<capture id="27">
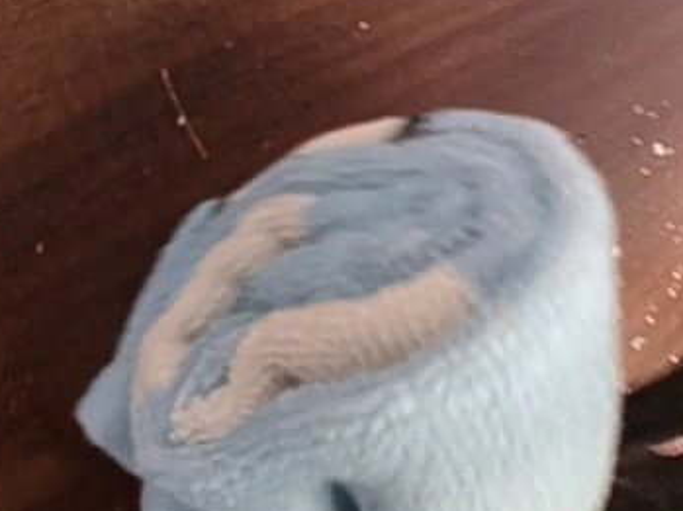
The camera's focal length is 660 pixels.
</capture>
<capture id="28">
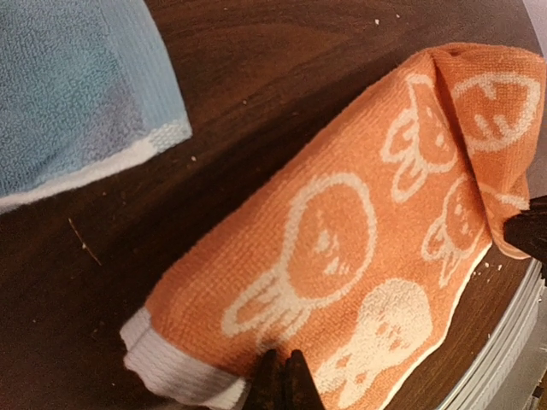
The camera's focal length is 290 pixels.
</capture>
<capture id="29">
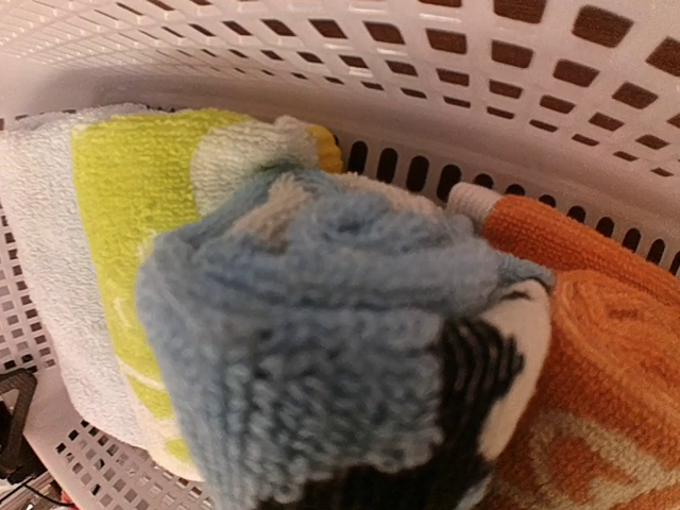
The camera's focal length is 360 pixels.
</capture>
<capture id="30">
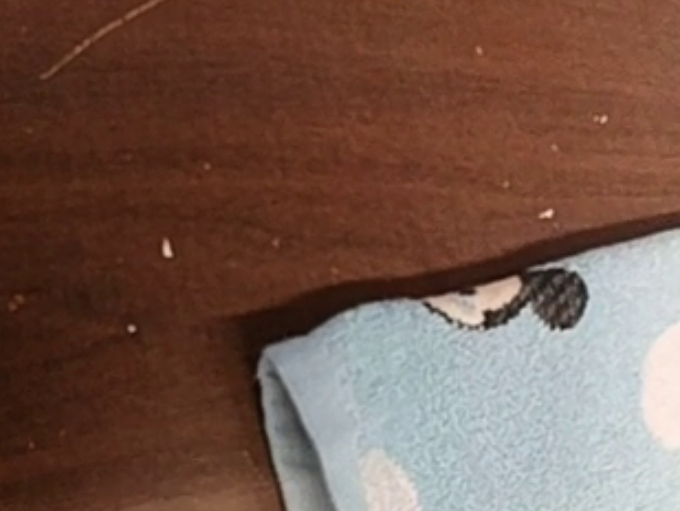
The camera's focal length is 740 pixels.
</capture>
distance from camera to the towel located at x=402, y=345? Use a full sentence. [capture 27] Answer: Seen from the camera, the towel located at x=402, y=345 lies at a depth of 0.074 metres.
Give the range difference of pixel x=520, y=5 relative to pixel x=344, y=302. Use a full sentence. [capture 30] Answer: The range offset of pixel x=520, y=5 beyond pixel x=344, y=302 is 0.045 metres.
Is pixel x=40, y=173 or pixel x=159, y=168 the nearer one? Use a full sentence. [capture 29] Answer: Between pixel x=40, y=173 and pixel x=159, y=168, the lens is nearest to pixel x=159, y=168.
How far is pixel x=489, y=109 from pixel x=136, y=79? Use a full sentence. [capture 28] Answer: The vector from pixel x=489, y=109 to pixel x=136, y=79 has a length of 0.136 metres.
